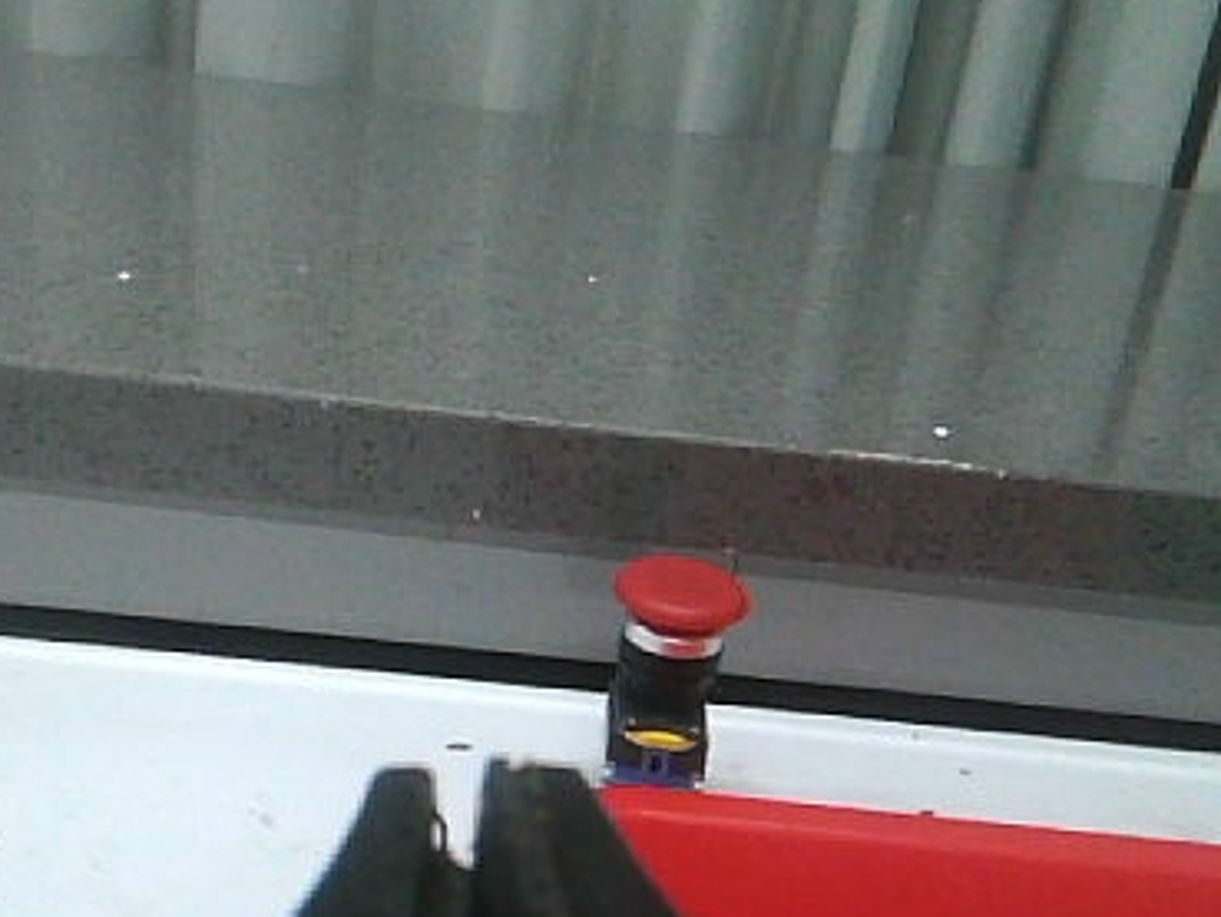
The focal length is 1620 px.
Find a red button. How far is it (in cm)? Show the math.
Position in the image: (676, 594)
Edges: (617, 594), (746, 594)
Size in pixels = 746 − 617 = 129 px
True size ≈ 3.7 cm
Depth = focal length × true size ÷ size in pixels = 1620 × 3.7 ÷ 129 = 46.5 cm
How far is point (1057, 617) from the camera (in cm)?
54.9
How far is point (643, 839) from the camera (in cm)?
43.3
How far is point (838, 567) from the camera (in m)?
0.544
